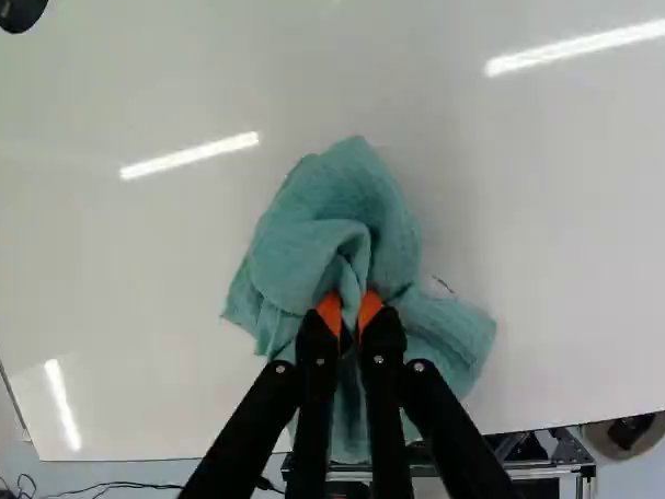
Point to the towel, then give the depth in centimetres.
321,254, 14.4 centimetres
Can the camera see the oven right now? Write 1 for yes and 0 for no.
0
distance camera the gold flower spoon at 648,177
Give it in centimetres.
not in view
